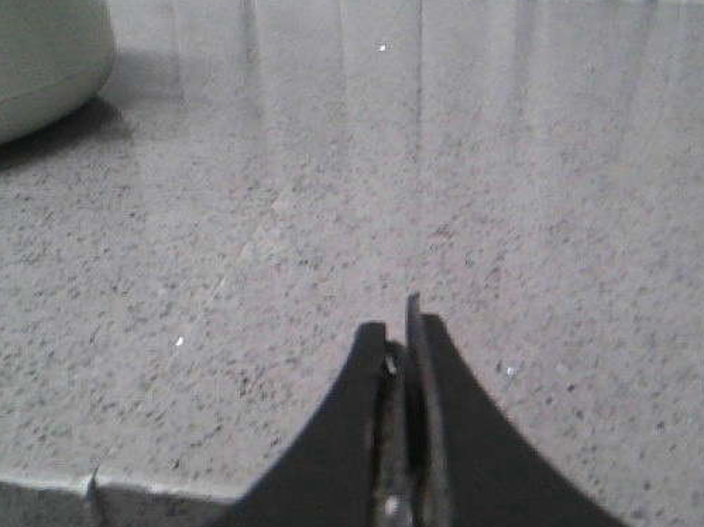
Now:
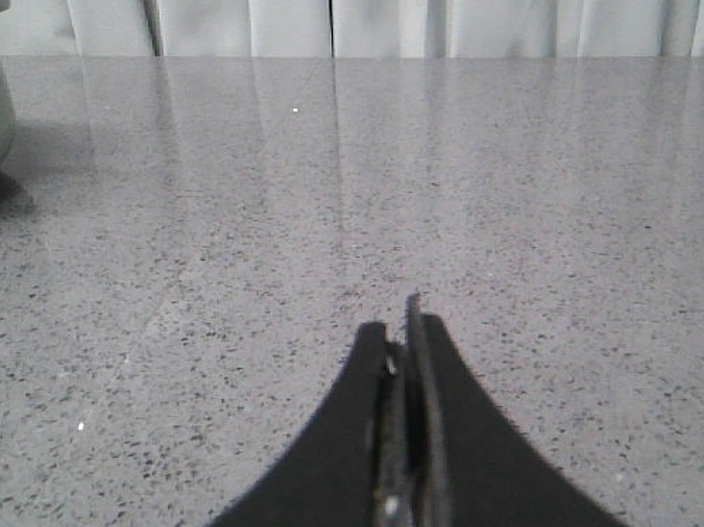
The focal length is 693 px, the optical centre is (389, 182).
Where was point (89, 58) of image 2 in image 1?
out of view
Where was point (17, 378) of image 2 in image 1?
[120, 291]
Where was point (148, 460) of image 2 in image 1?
[245, 378]
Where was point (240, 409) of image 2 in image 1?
[333, 336]
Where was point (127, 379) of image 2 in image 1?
[224, 299]
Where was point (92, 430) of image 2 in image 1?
[191, 345]
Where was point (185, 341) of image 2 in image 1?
[279, 267]
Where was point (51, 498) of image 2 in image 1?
[153, 407]
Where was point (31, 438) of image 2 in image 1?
[134, 349]
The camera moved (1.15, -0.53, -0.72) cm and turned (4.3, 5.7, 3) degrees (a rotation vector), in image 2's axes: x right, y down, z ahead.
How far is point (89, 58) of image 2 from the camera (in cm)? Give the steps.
Same point in image 1: out of view, so can't triangulate
Depth ≈ 77.0 cm
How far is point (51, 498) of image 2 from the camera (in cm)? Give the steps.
Same point in image 1: (153, 407)
Lens distortion: small
With the camera's turn undone = (153, 407) rotated by (-4.3, -5.7, -3) degrees = (79, 491)
Parallax in x = 79 - 51 = 28 px
Pixels from centre = 79 - 389 = -310 px
Depth = (focal length · move right - pixels from centre · move ahead) / parallax = (693 · 1.15 - (-310) · (-0.72)) / 28 = (796.95 - 223.2) / 28 = 573.75 / 28 = 20.5 cm
